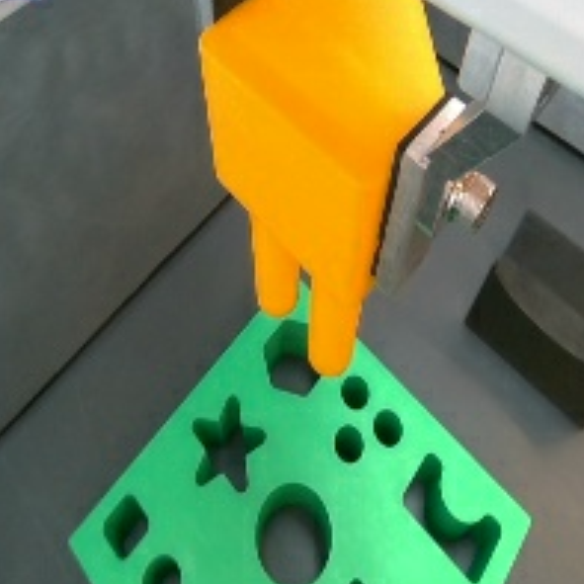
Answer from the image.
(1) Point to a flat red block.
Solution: No flat red block visible.
